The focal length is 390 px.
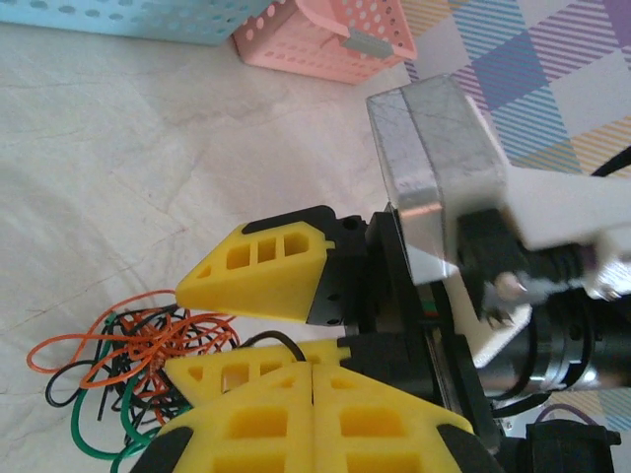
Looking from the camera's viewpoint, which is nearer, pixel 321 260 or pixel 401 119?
pixel 401 119

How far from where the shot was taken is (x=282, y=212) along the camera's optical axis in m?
0.34

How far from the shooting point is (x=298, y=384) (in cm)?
7.8

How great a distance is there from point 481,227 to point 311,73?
37.5 centimetres

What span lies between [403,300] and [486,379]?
4.3 cm

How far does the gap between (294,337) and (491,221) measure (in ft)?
0.81

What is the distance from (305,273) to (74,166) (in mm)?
169

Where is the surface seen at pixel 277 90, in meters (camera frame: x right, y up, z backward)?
(-0.032, 0.145, -0.380)

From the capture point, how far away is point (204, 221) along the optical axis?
0.924ft

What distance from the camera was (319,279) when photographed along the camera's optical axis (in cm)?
15.3

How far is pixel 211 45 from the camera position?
0.33m

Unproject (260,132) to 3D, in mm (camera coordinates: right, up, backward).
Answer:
(-44, 94, -347)

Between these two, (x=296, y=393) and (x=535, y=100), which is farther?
(x=535, y=100)

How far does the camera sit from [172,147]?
0.28m

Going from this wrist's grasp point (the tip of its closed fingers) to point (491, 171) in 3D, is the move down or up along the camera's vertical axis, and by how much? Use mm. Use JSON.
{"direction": "up", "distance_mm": 49}

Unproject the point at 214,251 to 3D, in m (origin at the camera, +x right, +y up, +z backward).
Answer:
(-0.038, -0.006, -0.156)

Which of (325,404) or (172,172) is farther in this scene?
(172,172)

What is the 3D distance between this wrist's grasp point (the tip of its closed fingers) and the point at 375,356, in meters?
0.03

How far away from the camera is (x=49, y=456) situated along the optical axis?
7.28 inches

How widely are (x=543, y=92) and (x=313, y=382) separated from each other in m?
0.66

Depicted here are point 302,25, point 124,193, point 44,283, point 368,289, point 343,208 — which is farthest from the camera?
point 343,208

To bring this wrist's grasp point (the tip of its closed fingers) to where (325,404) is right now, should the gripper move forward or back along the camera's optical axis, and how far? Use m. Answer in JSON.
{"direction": "back", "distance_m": 0.023}

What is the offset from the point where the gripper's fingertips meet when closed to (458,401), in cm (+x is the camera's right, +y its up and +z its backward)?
(4.2, -1.2, -1.8)

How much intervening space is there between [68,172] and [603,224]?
0.825 ft

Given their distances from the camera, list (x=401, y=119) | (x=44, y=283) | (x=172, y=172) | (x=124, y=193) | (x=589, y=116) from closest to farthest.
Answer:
(x=401, y=119) < (x=44, y=283) < (x=124, y=193) < (x=172, y=172) < (x=589, y=116)

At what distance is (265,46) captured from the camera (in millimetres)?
333

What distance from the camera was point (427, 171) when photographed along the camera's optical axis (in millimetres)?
83
